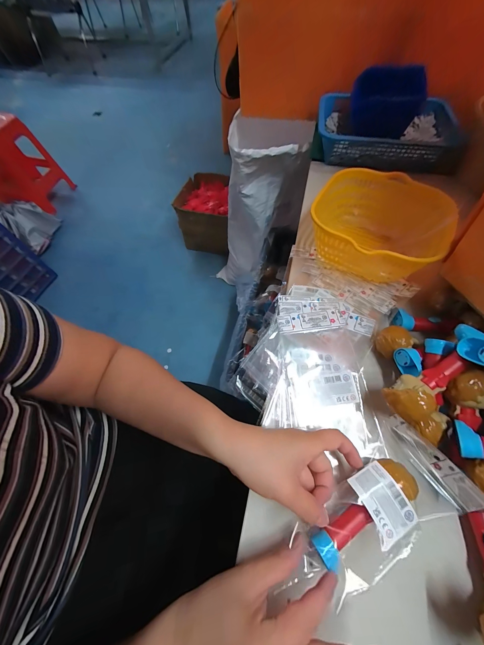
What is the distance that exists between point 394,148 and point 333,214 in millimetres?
213

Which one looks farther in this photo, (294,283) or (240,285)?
(240,285)

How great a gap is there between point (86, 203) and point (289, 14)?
1514mm

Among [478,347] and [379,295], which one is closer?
[478,347]

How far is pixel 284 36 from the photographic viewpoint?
49.2 centimetres

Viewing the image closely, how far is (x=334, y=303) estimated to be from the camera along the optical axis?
368 millimetres

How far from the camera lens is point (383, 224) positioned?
1.395 ft

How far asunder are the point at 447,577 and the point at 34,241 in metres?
1.900

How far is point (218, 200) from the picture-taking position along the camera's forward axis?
1.176 m

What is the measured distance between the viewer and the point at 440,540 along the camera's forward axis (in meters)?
0.240

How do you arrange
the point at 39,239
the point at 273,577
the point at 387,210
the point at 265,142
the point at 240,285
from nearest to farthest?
1. the point at 273,577
2. the point at 387,210
3. the point at 265,142
4. the point at 240,285
5. the point at 39,239

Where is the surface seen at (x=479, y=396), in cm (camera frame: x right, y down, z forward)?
(24.9, 7.7, 25.0)

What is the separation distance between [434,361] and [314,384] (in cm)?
13.7

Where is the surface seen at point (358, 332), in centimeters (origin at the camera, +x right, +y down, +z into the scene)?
(17.0, 1.4, 34.7)

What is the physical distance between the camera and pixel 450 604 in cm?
22.9

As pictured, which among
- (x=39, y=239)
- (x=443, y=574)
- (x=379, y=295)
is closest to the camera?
(x=443, y=574)

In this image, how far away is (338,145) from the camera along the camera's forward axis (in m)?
0.498

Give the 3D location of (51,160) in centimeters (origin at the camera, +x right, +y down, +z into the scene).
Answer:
(-124.8, -106.2, 156.4)

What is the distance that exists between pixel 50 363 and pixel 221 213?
1.104 metres

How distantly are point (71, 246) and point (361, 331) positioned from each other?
1.718 metres

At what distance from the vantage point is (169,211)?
1550mm

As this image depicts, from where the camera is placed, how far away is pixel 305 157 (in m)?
0.687
